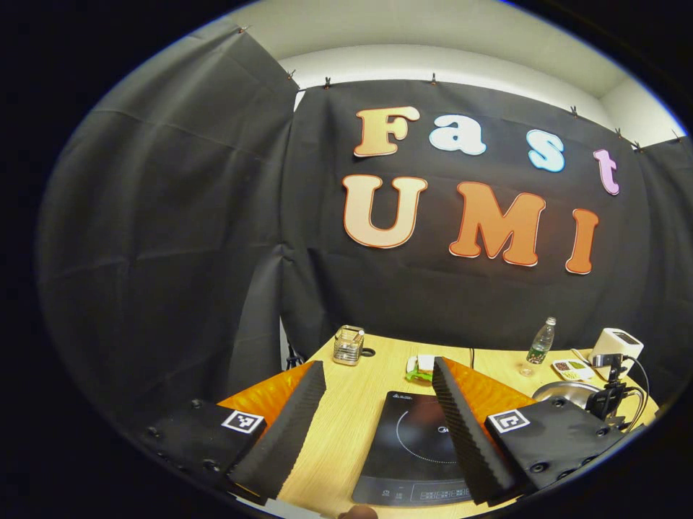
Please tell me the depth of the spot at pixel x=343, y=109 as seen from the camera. 917 mm or so.
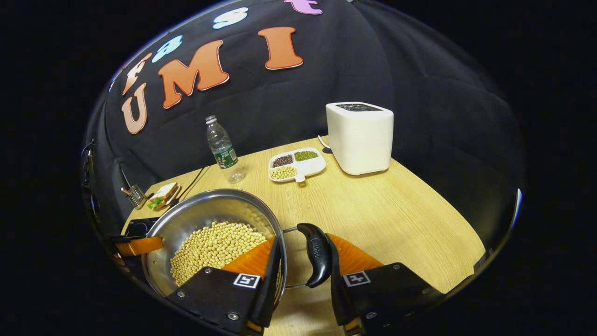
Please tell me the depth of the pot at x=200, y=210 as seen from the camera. 201 mm or so.
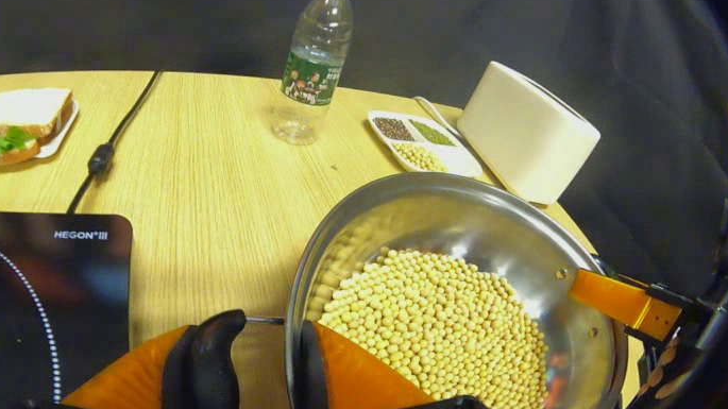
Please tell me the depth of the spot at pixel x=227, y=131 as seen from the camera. 383 mm or so.
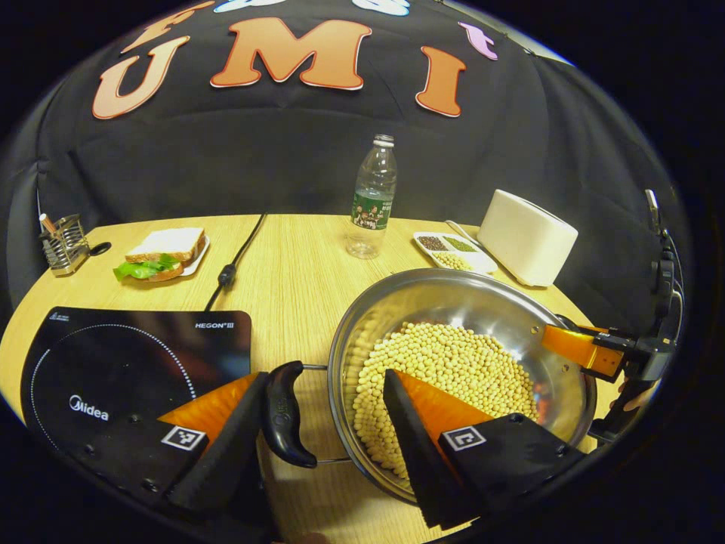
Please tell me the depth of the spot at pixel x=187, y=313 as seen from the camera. 179 mm or so.
